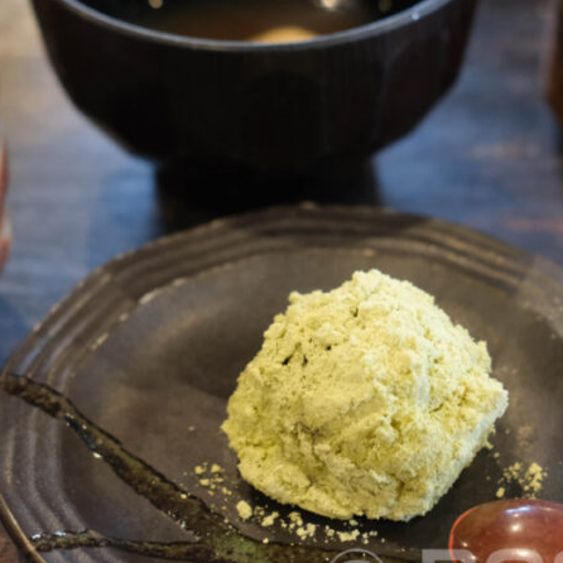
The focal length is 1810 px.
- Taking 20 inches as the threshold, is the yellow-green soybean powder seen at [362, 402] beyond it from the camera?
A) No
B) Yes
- A
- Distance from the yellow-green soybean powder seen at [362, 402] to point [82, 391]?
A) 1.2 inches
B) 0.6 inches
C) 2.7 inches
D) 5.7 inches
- C
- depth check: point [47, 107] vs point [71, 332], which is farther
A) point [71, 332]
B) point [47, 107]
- B
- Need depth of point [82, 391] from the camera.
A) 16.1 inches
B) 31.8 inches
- A
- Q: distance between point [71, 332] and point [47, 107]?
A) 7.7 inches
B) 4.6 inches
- B
